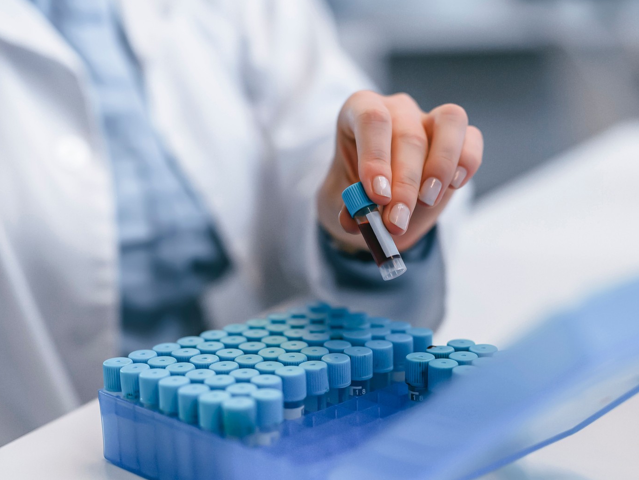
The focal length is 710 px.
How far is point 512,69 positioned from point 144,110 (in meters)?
2.11

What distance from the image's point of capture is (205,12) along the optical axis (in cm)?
72

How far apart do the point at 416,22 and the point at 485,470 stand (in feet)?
7.66

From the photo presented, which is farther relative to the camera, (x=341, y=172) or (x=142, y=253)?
(x=142, y=253)

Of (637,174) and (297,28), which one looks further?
(637,174)

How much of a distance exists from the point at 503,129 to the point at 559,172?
5.72ft

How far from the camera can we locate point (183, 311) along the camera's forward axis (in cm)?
65

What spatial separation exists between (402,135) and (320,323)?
0.37 ft

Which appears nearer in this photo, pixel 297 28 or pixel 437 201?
pixel 437 201

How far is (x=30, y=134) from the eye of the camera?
582mm

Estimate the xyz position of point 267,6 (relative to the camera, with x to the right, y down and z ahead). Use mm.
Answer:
(-55, -249, 767)

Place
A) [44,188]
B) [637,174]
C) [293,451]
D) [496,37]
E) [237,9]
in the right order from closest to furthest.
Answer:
1. [293,451]
2. [44,188]
3. [237,9]
4. [637,174]
5. [496,37]

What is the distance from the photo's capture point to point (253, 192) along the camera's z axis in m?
0.71

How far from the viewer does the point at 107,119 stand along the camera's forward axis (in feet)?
2.08

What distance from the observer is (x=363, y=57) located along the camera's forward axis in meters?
2.45

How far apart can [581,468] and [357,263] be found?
0.22 meters

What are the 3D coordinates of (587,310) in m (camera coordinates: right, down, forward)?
(0.09, 0.02, 0.25)

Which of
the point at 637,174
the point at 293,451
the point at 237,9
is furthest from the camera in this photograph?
the point at 637,174

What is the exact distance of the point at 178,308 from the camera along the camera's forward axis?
2.12 ft

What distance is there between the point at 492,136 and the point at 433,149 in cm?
231

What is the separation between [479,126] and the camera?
254 cm

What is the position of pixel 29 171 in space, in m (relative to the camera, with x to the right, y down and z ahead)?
(-0.23, -0.05, 0.57)

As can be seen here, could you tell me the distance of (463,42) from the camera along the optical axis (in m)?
2.41
